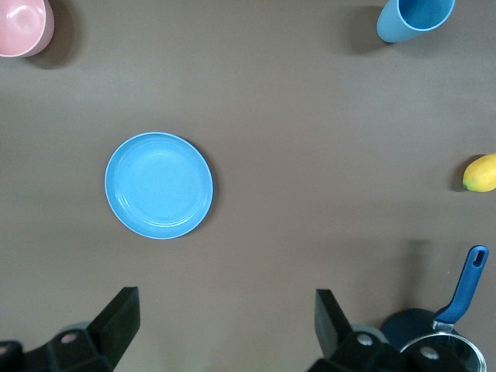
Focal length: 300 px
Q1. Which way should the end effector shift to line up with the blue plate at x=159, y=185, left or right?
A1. Left

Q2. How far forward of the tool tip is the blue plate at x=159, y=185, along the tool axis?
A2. 404mm

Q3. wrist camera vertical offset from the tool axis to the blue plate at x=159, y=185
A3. Up by 16mm

